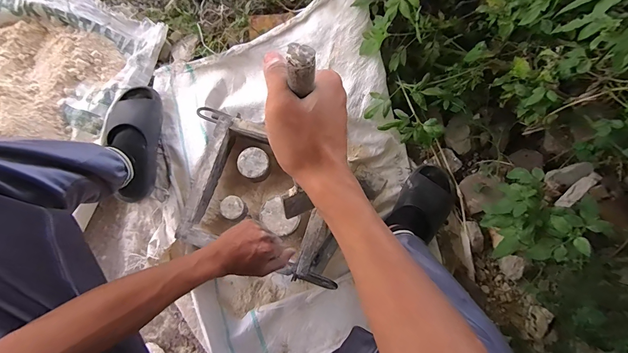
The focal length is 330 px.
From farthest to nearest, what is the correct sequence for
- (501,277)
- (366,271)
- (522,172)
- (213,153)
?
(501,277) > (213,153) > (522,172) > (366,271)

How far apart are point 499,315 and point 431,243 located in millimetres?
189

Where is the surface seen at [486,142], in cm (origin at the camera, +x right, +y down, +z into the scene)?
(36.7, -7.3, 69.9)

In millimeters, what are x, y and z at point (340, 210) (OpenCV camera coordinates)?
(18, 23, 229)

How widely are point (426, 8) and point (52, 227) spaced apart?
74.5cm

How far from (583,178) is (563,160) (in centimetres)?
5.0

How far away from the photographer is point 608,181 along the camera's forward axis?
0.595m

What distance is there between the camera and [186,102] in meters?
0.749

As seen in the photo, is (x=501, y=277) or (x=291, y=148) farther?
(x=501, y=277)

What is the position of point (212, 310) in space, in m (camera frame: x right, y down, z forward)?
(-0.197, 0.261, 0.638)

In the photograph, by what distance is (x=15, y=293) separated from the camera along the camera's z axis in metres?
0.317

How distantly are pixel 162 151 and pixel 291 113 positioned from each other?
0.611 m

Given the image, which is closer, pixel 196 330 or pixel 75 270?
pixel 75 270

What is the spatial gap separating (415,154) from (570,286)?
393 millimetres

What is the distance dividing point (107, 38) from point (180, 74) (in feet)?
0.688

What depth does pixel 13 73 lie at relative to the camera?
743 mm

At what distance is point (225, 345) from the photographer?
2.034 feet

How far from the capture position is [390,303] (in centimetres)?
21.0

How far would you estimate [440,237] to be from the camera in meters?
0.699

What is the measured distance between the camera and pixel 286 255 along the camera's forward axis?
495 mm

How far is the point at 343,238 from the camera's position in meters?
0.229

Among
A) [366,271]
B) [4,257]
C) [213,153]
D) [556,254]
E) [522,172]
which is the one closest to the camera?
[366,271]

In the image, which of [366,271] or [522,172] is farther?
[522,172]
